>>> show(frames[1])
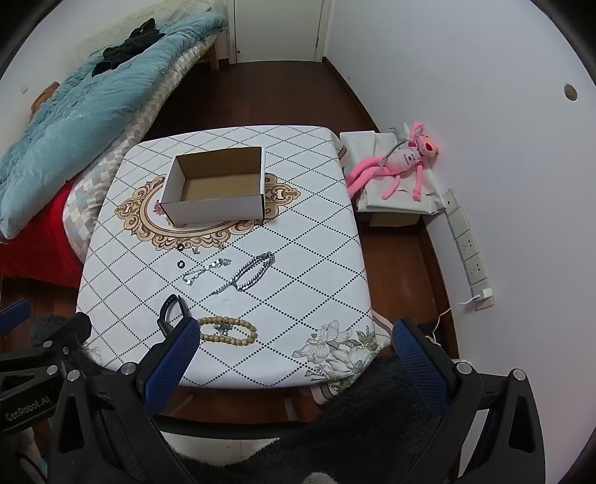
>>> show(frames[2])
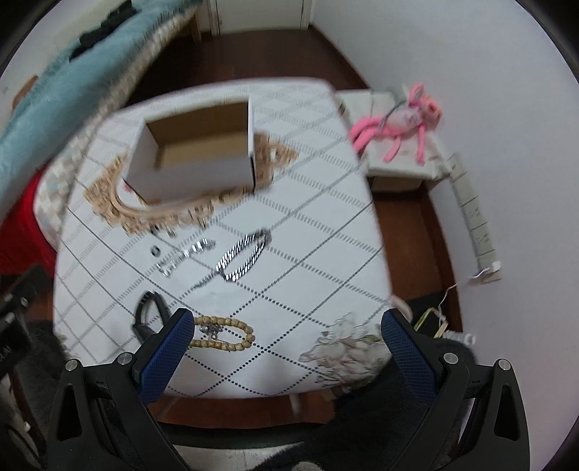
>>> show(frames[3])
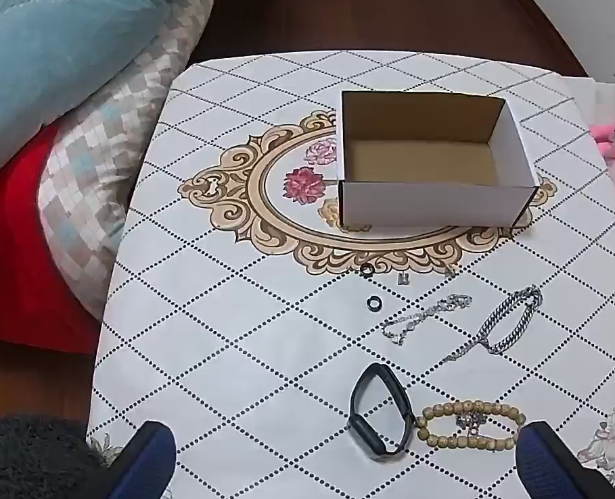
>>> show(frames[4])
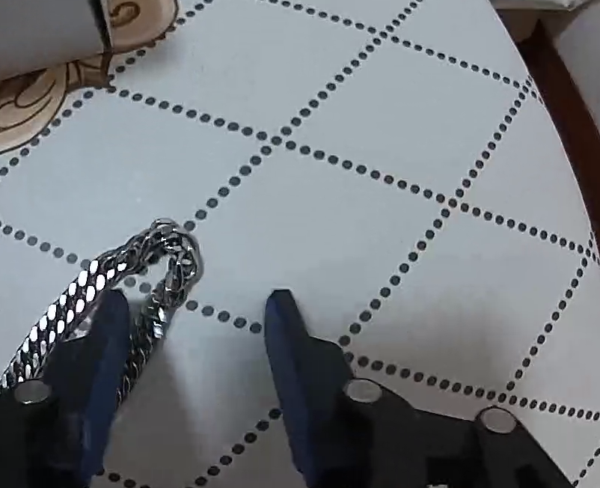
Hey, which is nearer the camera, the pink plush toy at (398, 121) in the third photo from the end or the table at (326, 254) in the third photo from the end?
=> the table
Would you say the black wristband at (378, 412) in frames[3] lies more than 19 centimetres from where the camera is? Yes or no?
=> yes
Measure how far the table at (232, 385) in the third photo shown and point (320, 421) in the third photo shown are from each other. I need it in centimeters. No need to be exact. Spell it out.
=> eight centimetres
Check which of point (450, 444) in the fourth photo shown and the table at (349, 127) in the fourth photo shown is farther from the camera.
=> the table at (349, 127) in the fourth photo shown
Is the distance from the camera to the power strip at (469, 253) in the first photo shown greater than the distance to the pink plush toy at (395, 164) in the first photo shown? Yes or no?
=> no
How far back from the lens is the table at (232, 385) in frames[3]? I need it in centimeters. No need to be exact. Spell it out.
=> thirty-two centimetres
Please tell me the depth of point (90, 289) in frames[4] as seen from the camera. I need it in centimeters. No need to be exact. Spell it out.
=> twelve centimetres
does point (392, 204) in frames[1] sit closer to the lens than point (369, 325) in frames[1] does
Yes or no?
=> no
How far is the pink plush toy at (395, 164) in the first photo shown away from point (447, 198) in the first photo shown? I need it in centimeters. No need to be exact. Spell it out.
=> twenty-four centimetres
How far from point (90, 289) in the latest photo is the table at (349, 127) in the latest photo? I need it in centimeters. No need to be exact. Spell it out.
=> nine centimetres
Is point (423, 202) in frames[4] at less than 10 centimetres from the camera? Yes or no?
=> no
